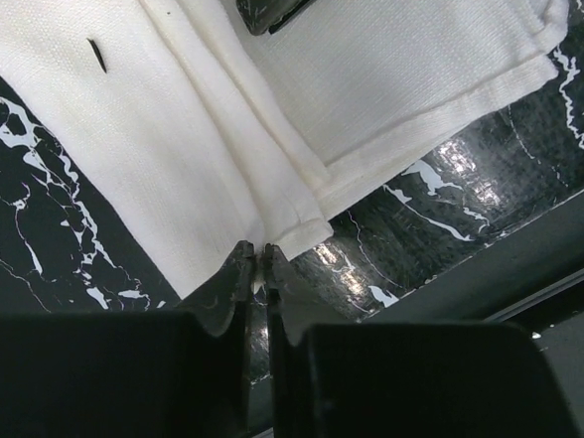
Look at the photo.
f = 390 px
The cloth at x=220, y=135 is located 5cm from the end effector's fingertips.
